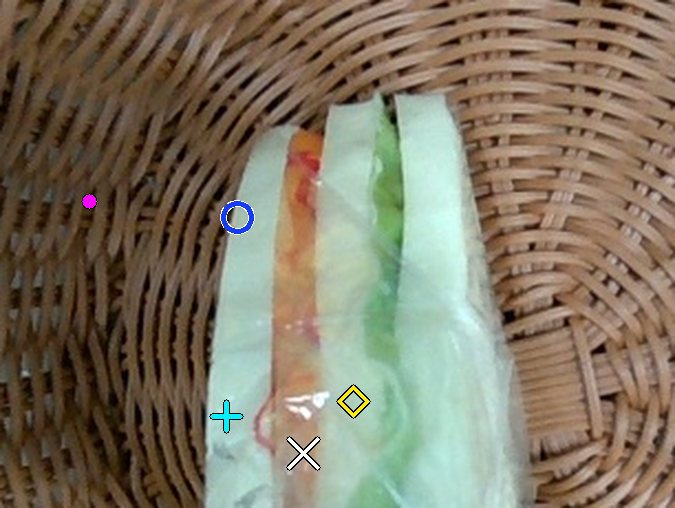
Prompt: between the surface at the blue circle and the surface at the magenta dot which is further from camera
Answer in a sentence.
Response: The surface at the magenta dot is more distant.

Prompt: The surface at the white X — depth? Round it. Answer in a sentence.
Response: The surface at the white X sits about 0.13 m away.

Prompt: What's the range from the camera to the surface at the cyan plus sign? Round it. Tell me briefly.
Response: Approximately 0.14 m.

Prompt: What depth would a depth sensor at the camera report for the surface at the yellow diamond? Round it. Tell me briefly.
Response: Maybe 0.13 m.

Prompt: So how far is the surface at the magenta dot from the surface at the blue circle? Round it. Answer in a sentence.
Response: The distance is about 0.07 m.

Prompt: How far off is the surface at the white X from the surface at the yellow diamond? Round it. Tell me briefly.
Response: About 0.01 m.

